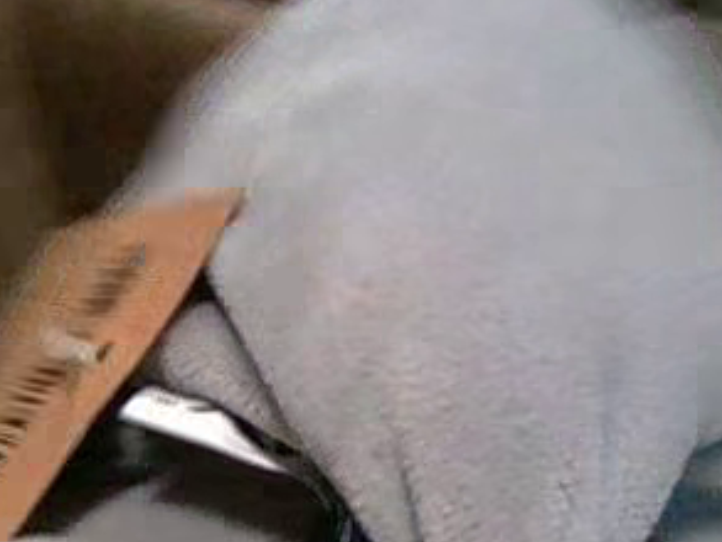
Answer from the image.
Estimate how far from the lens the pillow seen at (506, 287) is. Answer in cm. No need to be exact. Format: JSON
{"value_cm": 9}

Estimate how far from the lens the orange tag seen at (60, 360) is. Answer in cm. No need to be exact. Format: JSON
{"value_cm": 12}

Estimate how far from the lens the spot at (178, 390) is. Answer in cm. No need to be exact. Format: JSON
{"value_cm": 11}

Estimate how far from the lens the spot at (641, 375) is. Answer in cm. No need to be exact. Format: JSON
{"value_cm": 8}

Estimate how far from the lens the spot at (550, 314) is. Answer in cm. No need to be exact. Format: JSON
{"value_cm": 8}

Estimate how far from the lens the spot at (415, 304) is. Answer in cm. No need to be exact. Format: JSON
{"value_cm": 8}

